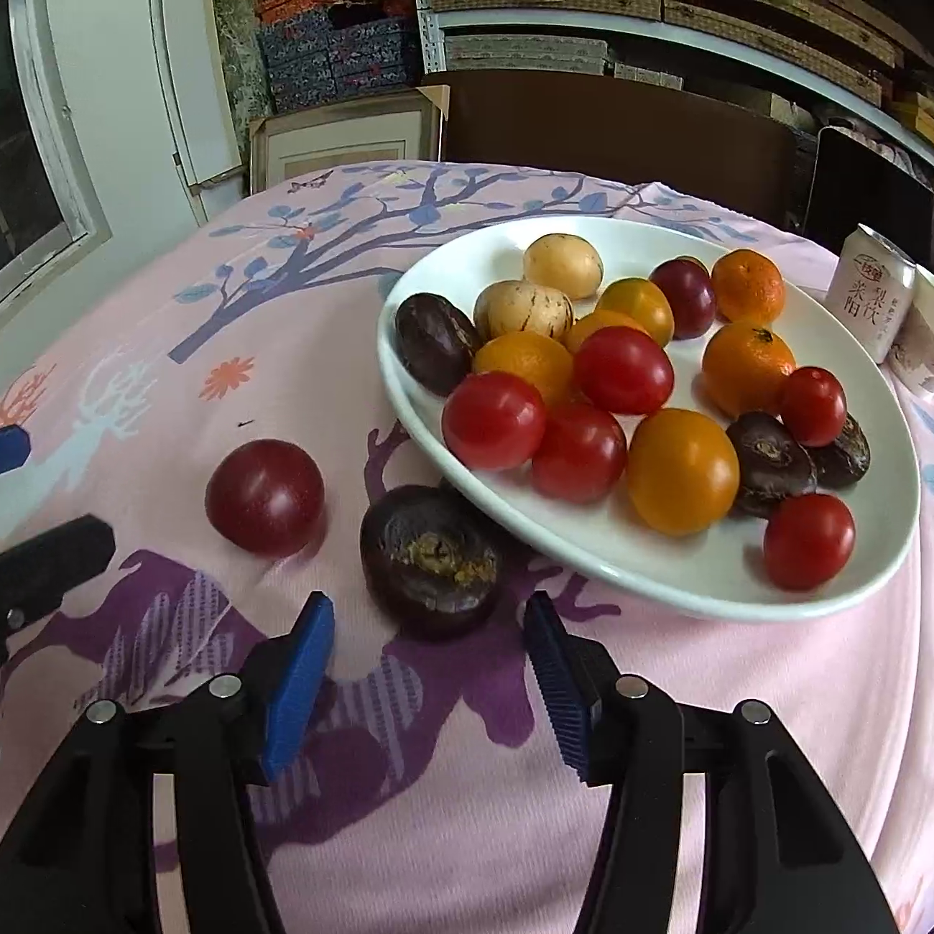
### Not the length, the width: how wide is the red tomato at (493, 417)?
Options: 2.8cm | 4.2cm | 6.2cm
2.8cm

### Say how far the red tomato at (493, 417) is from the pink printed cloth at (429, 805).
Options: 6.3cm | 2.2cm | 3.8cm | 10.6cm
10.6cm

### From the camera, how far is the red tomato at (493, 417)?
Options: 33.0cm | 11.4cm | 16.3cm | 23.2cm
11.4cm

